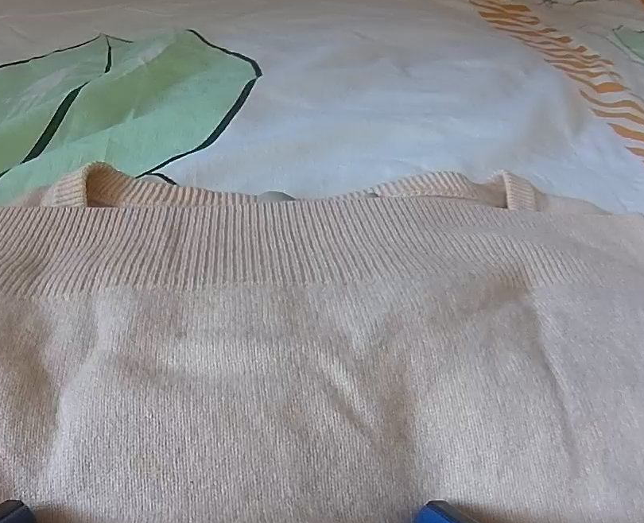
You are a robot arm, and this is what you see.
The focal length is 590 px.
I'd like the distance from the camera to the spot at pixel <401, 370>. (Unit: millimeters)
~155 millimeters.
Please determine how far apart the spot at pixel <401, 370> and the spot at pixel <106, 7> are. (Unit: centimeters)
~47.2 centimeters.
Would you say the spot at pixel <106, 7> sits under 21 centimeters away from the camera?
Nope.
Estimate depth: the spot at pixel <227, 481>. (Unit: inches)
~4.9 inches.
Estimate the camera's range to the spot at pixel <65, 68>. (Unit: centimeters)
~36.3 centimeters.
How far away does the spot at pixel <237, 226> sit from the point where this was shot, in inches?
~8.2 inches.
